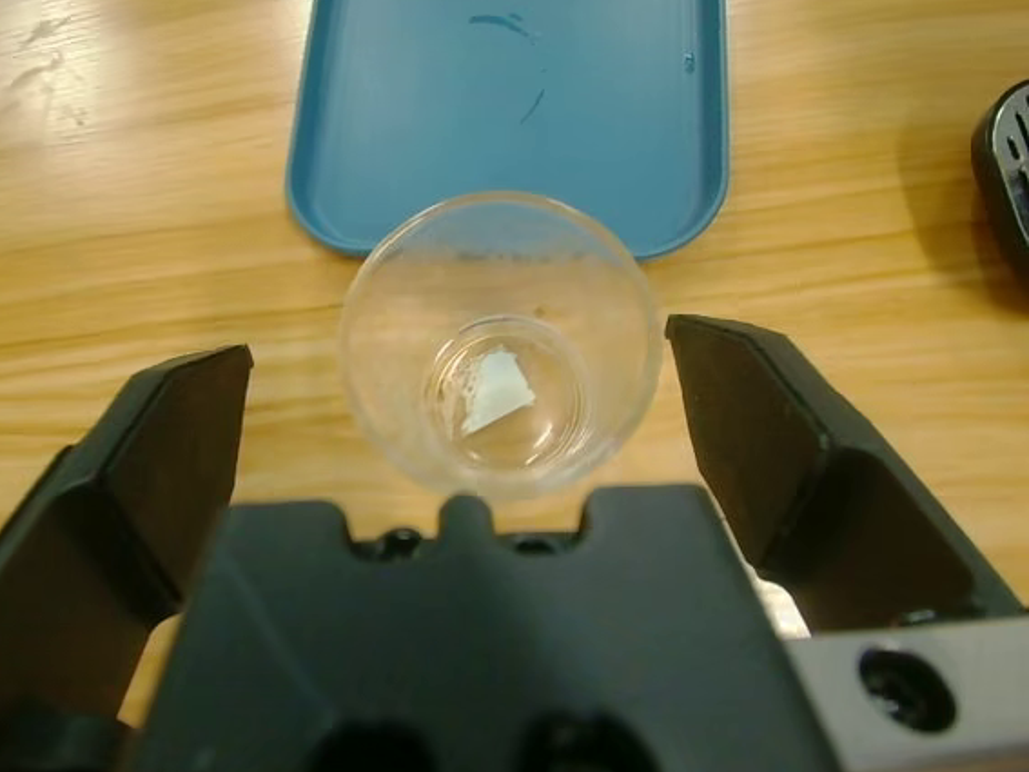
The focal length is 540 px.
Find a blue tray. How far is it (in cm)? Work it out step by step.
Location: (494, 51)
Edges: (302, 86), (725, 86)
Apparent size = 725 − 302 = 423 px
True size ≈ 17.1 cm
Depth = focal length × true size / apparent size = 540 × 17.1 / 423 = 21.8 cm
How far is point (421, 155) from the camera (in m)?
0.22
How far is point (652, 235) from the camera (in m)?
0.20
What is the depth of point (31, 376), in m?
0.23
